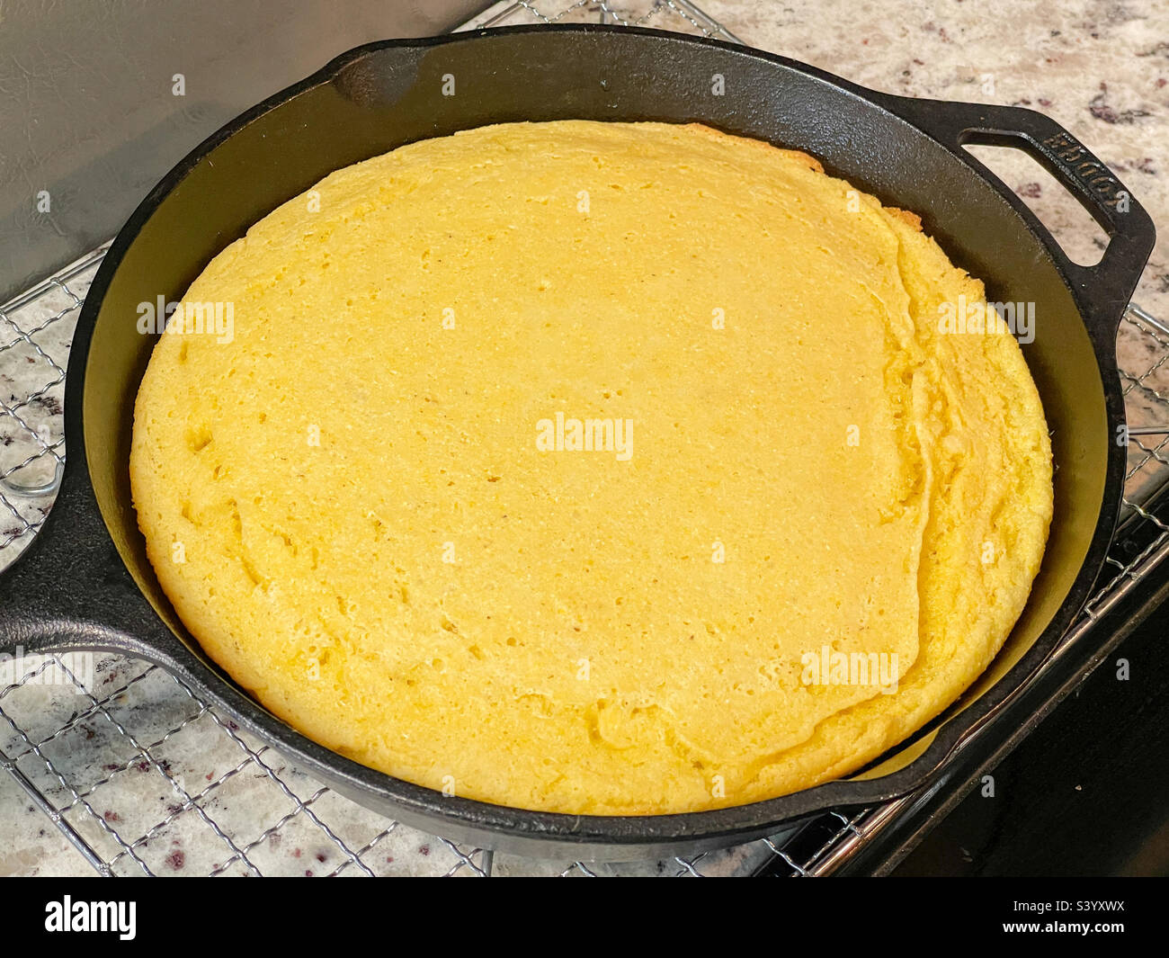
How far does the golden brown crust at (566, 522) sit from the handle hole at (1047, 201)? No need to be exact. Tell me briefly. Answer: Best guess: 22 cm.
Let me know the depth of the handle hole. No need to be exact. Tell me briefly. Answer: That's 50 cm.
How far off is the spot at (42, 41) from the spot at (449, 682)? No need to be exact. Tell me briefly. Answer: Around 20 cm.
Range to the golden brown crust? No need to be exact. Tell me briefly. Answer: About 37 cm from the camera.
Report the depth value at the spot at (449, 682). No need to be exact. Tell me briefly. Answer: 35 cm.
